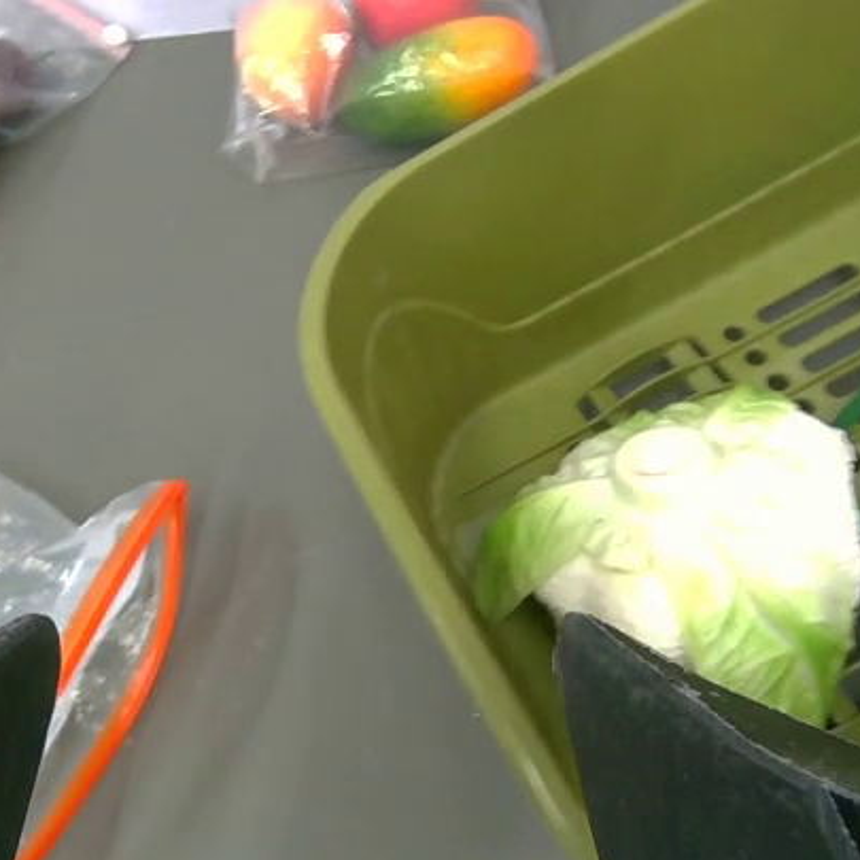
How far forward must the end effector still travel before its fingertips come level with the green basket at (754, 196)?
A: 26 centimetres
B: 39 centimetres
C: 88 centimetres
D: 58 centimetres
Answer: A
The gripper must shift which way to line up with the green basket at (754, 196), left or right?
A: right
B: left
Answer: A
